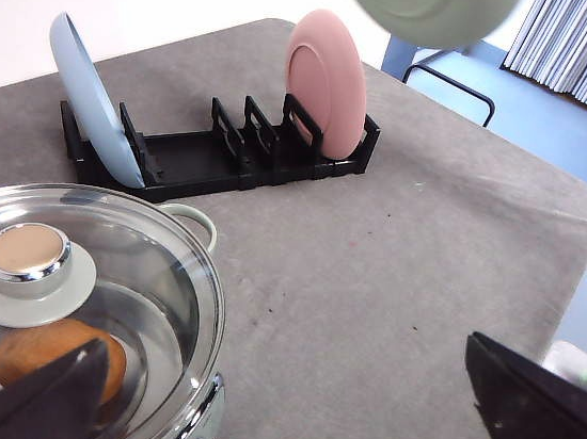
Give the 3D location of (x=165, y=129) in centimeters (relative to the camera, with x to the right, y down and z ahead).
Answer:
(-19.0, -13.4, 72.6)

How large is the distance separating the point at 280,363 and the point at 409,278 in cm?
21.3

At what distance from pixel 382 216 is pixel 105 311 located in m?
0.392

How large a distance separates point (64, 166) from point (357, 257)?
390mm

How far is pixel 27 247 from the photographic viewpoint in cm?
28.3

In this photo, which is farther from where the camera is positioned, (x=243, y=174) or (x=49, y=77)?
(x=49, y=77)

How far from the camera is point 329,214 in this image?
662 millimetres

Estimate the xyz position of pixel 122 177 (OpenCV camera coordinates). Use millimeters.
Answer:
(-188, -46, 536)

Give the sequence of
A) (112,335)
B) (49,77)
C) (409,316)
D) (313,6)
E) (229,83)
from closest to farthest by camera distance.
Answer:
(112,335), (409,316), (49,77), (229,83), (313,6)

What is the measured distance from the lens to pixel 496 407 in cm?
10.2

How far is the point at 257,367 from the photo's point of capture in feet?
1.547

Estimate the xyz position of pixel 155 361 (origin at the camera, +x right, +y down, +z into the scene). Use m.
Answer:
(-0.120, 0.124, 0.421)

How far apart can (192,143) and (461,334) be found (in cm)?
44.4

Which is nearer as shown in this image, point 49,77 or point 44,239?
point 44,239

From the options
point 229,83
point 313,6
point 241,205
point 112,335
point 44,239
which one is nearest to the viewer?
point 44,239

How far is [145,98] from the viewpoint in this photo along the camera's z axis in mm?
777

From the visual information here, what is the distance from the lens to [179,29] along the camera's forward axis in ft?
3.077

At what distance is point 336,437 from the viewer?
0.436 meters

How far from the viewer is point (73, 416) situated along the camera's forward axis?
0.099 metres

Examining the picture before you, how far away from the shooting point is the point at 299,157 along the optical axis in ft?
2.397

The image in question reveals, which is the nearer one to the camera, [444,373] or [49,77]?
[444,373]

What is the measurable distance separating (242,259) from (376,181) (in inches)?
10.76

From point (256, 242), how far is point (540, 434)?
1.694 feet
